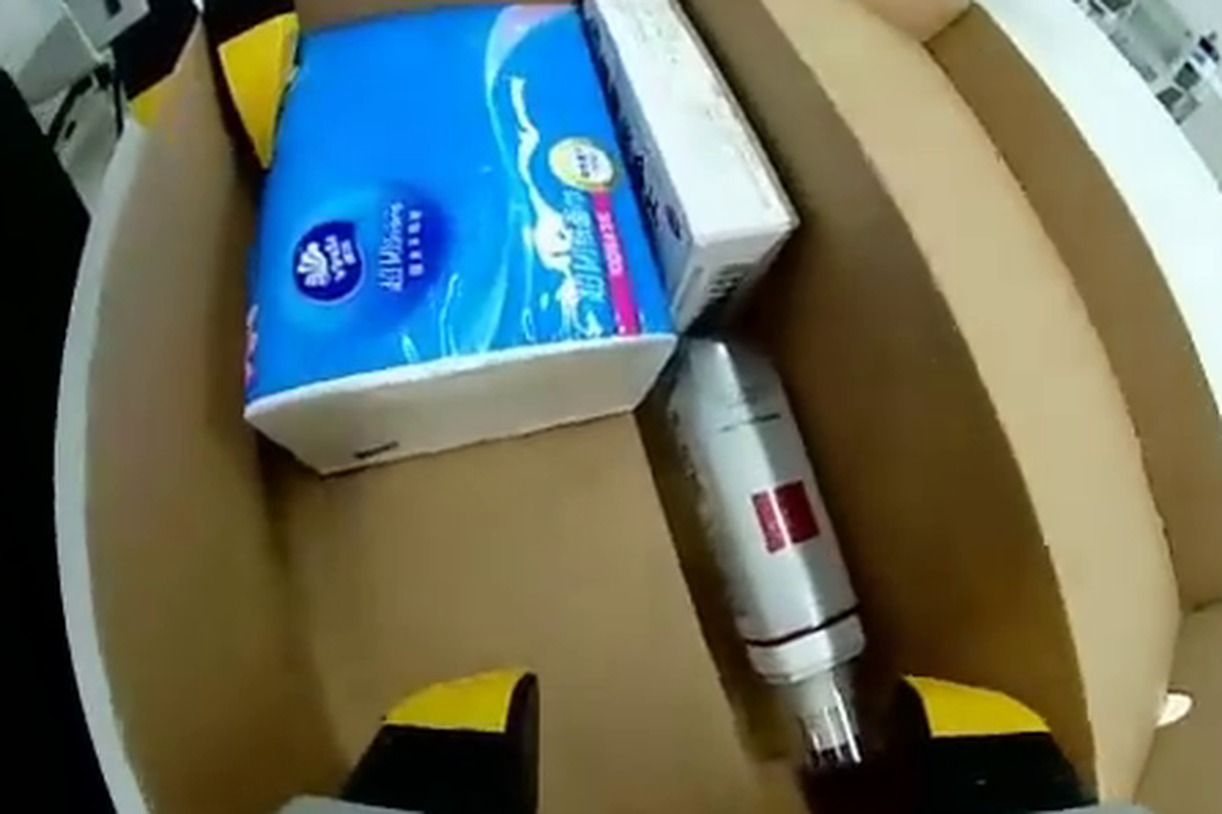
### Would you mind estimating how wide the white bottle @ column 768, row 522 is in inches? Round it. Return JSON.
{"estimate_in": 1}

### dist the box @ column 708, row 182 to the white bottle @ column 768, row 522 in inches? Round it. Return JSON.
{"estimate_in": 3}

